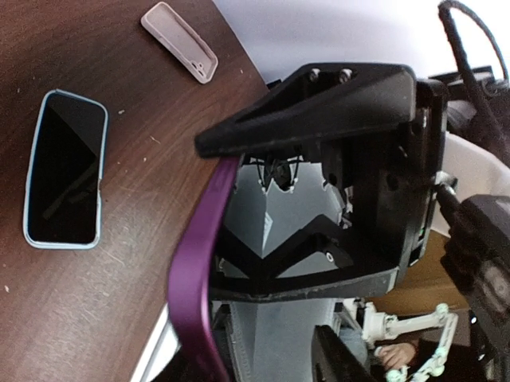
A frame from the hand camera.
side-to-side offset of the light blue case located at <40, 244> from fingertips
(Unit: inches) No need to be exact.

left: 7 inches

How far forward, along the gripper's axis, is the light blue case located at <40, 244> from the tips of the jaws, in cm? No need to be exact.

8 centimetres

